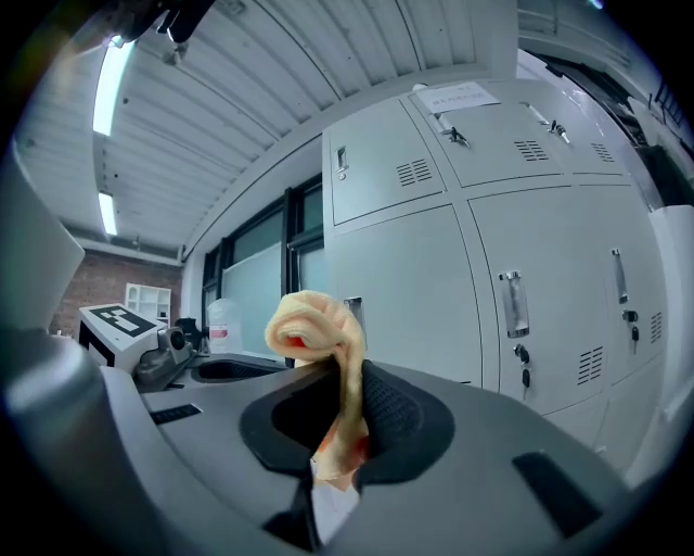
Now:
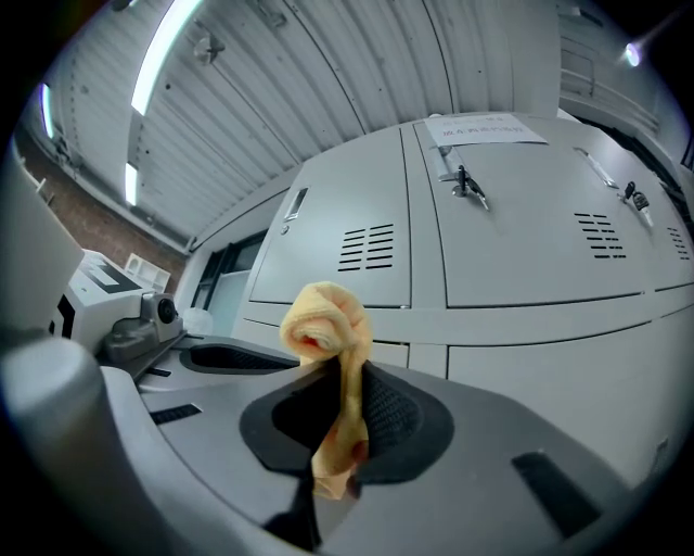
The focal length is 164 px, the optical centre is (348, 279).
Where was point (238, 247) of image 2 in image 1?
[231, 239]
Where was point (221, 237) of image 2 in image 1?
[212, 235]
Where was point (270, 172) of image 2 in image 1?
[251, 155]
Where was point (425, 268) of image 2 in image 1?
[448, 175]
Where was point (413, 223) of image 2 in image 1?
[435, 157]
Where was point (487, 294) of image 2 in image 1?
[477, 180]
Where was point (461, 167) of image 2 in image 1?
[453, 128]
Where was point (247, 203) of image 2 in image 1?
[232, 193]
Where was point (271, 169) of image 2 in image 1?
[252, 152]
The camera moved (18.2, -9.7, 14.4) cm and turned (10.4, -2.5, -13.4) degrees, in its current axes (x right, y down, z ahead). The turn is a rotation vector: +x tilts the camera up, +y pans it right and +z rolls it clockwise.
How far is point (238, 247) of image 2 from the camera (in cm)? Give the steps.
Same point in image 1: (231, 239)
Lens distortion: too large to triangulate
Estimated depth: about 259.3 cm
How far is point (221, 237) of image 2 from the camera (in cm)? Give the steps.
Same point in image 1: (212, 235)
Lens distortion: too large to triangulate
Estimated depth: about 250.7 cm
